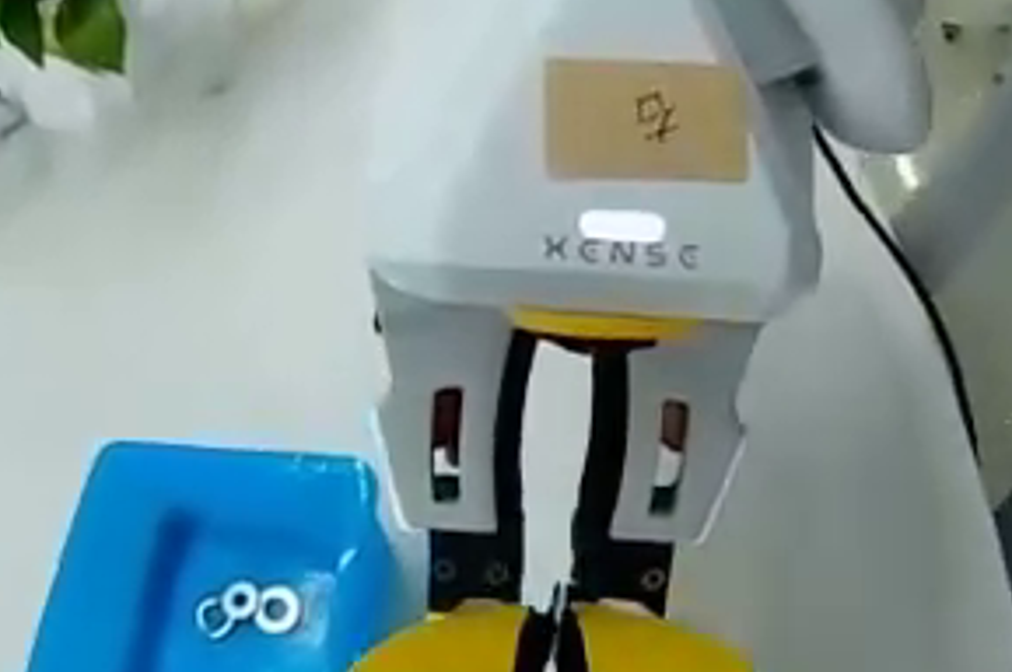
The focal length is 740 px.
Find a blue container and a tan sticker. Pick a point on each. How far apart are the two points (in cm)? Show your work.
Blue container: pixel (229, 582), depth: about 26.7 cm
Tan sticker: pixel (625, 120), depth: about 8.9 cm
Difference in the image plane: about 20.1 cm
Depth difference = 26.7 - 8.9 = 17.8 cm
Distance = sqrt(difference in the image plane^2 + depth difference^2) = sqrt(20.1^2 + 17.8^2) = 26.8 cm
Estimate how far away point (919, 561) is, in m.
0.257
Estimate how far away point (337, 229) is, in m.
0.425
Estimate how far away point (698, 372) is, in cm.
15.7
